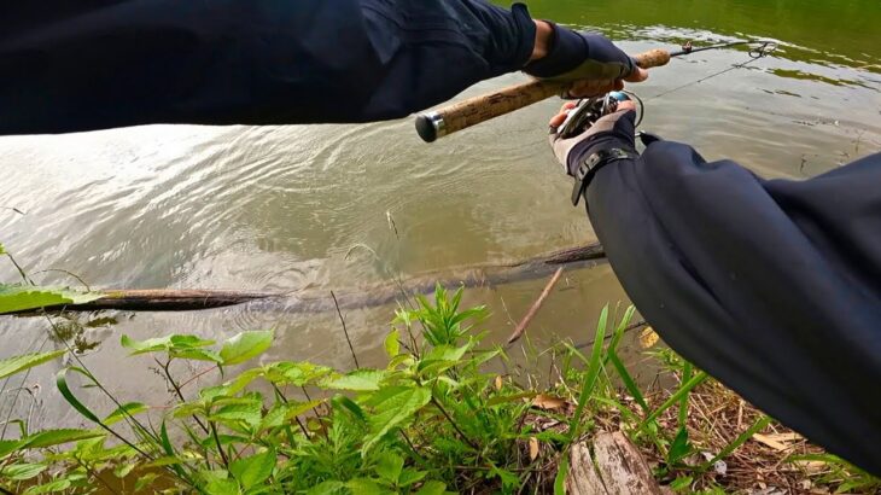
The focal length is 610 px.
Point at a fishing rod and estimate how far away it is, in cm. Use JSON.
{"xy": [552, 88], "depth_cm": 106.3}
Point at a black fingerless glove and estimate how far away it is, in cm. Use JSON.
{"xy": [581, 58], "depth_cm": 92.0}
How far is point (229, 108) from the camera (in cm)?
56.7
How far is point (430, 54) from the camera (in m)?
0.64
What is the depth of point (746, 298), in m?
0.55
